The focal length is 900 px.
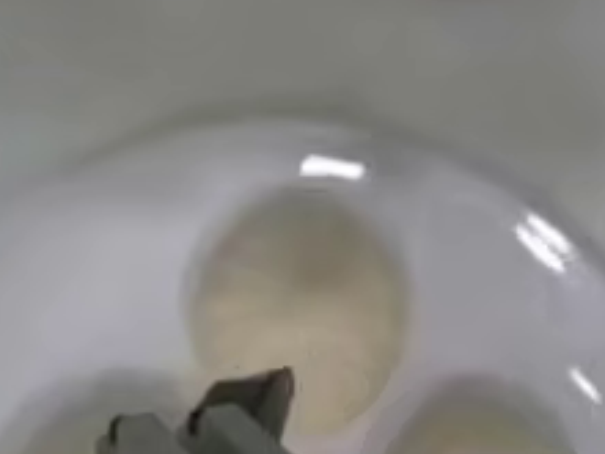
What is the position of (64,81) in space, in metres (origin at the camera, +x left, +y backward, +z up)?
(0.086, -0.342, 0.054)

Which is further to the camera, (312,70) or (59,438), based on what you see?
(312,70)

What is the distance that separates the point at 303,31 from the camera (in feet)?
1.155

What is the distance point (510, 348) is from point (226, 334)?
102 millimetres

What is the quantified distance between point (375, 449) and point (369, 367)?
2.8 centimetres

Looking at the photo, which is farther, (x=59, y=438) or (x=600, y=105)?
(x=600, y=105)

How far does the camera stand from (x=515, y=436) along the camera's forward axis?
0.321 m

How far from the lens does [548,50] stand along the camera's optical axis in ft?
1.180

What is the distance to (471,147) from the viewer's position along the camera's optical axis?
0.341 m

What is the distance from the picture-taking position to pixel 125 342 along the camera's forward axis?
318 mm

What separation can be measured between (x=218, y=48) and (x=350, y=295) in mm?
107

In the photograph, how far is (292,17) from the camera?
0.353 m

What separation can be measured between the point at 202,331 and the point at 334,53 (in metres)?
0.117

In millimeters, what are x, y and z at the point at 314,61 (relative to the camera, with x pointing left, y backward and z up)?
(-6, -350, 64)

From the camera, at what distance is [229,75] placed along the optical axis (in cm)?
34.6

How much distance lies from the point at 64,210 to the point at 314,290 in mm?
89

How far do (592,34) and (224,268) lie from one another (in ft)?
0.591

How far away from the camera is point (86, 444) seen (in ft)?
1.022

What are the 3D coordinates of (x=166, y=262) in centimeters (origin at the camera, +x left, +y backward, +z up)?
(4.6, -32.2, -1.2)

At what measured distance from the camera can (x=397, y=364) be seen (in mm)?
324
